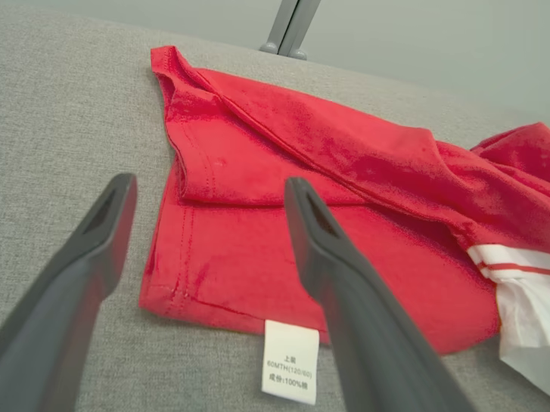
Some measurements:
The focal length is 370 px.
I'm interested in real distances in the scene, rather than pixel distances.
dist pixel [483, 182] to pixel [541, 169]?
2.4 inches.
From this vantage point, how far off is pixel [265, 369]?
6.8 inches.
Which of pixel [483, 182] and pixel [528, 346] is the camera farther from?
Pixel [483, 182].
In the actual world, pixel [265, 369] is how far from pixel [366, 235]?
4.5 inches.
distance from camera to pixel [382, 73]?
34.4 inches.
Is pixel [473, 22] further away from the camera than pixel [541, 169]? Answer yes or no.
Yes.
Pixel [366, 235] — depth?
10.0 inches.
